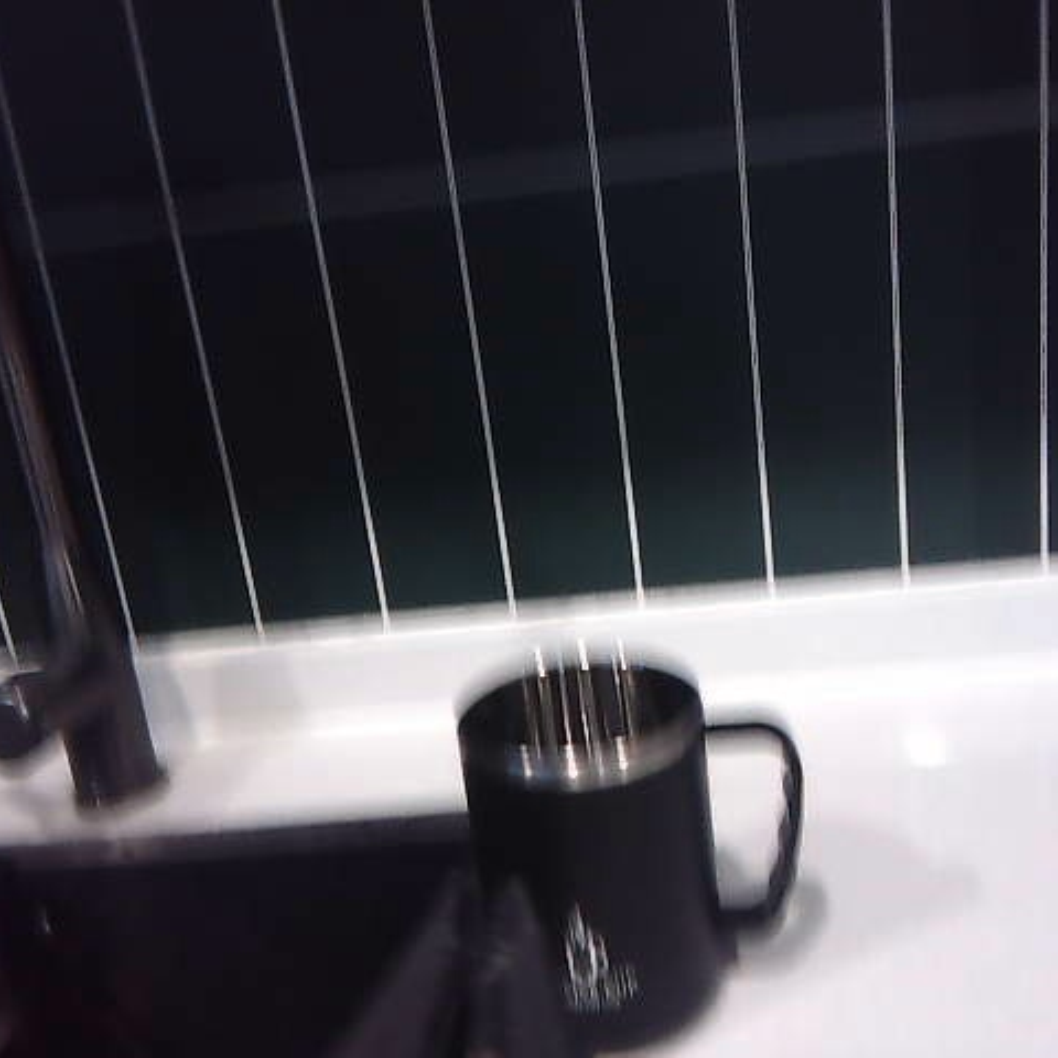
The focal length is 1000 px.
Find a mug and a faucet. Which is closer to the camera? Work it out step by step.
Mug: at (607, 869), depth ~ 31.9 cm
Faucet: at (82, 699), depth ~ 50.7 cm
Compare the depths: 31.9 < 50.7
Answer: mug
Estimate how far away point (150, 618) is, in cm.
60.5
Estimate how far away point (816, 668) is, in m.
0.583
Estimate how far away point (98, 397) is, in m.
0.570
